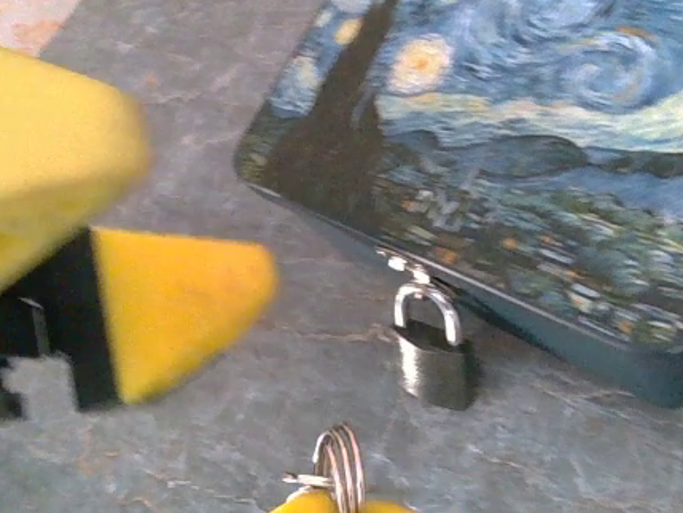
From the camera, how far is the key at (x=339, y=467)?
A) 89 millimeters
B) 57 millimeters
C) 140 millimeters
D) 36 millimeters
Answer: A)
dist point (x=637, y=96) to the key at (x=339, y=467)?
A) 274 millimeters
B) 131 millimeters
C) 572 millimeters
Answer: B)
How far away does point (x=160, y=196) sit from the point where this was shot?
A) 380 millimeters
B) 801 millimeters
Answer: A)
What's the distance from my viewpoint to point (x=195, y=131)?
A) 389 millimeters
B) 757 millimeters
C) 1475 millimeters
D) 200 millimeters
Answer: A)
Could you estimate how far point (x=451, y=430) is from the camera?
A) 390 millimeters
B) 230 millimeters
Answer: B)
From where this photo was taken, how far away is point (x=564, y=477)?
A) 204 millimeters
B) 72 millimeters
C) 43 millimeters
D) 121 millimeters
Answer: A)
